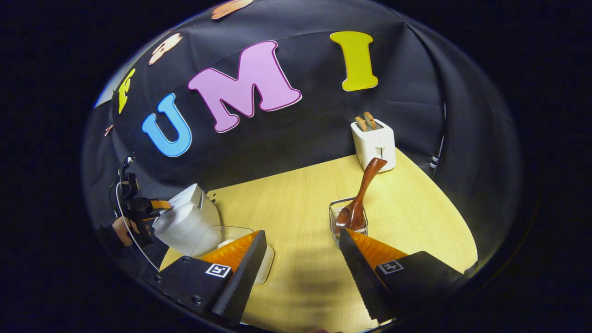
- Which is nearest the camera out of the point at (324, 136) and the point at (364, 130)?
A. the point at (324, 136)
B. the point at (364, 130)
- B. the point at (364, 130)
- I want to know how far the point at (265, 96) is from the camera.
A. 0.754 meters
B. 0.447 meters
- B. 0.447 meters
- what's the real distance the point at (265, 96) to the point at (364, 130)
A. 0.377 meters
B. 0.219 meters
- A. 0.377 meters
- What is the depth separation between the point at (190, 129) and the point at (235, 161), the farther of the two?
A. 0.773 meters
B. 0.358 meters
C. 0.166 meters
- C. 0.166 meters
